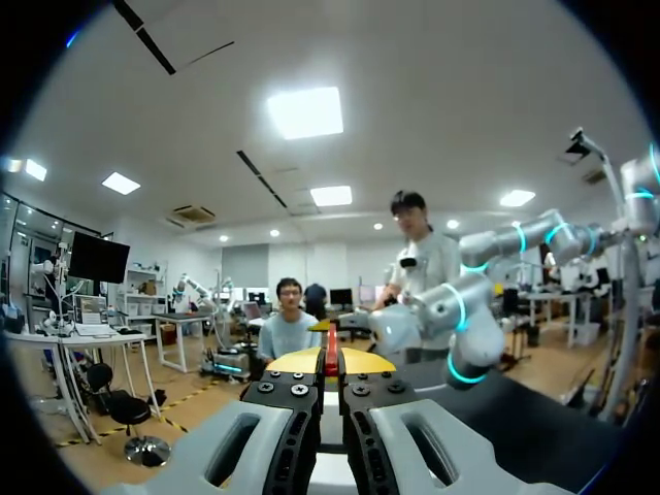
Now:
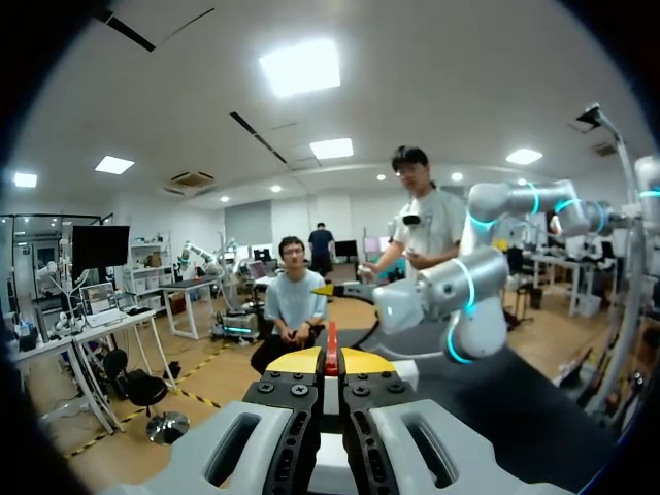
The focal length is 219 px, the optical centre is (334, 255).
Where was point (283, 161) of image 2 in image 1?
[283, 205]
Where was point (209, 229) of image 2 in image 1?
[206, 267]
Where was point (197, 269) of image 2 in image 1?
[191, 304]
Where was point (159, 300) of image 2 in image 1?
[150, 328]
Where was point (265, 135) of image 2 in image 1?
[268, 177]
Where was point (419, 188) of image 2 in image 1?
[416, 232]
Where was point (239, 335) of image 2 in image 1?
[229, 373]
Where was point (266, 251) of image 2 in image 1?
[261, 294]
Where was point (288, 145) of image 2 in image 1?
[289, 190]
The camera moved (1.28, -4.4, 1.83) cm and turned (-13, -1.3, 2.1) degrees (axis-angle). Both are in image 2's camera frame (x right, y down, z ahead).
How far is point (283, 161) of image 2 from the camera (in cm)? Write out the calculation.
Same point in image 1: (283, 205)
Lens distortion: too large to triangulate
Estimated depth ~ 340.4 cm
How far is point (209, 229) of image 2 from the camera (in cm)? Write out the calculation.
Same point in image 1: (206, 267)
Lens distortion: too large to triangulate
Estimated depth ~ 523.1 cm
